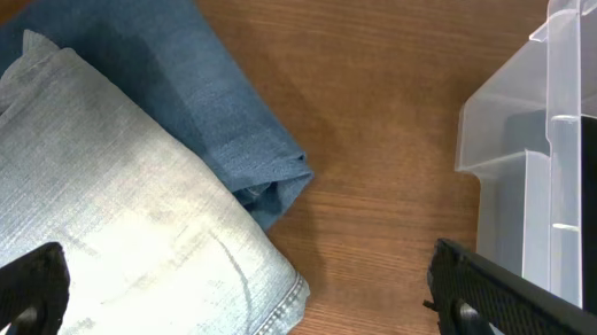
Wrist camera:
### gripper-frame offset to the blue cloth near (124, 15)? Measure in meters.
left 0.100, then up 0.024, then forward 0.230

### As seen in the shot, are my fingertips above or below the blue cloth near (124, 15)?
below

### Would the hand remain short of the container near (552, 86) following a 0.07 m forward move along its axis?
yes

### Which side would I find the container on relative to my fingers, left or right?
right

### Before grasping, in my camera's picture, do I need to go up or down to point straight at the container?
up

